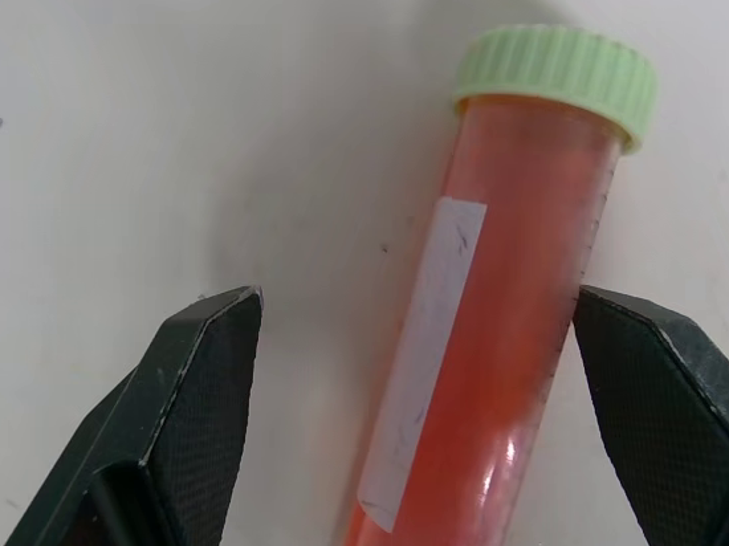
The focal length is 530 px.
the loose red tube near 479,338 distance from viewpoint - 9 cm
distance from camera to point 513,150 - 9 cm
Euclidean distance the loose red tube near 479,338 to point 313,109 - 6 cm
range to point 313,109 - 11 cm
